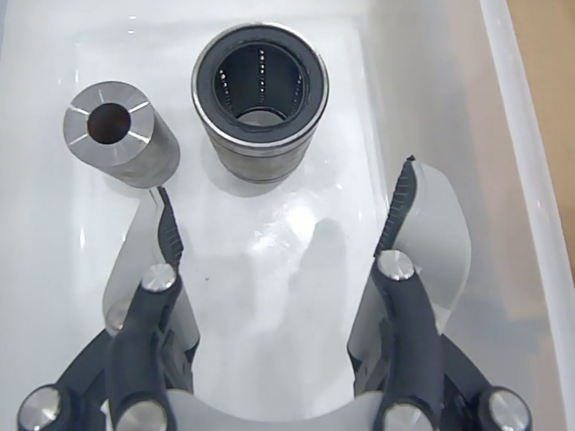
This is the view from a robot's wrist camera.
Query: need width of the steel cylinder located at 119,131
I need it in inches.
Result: 1.4
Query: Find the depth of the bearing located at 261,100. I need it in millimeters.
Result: 175
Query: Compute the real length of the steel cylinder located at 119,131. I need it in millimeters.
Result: 54
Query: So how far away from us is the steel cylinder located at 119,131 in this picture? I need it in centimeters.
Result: 15.5
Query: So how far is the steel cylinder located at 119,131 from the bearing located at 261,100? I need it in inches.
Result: 2.6
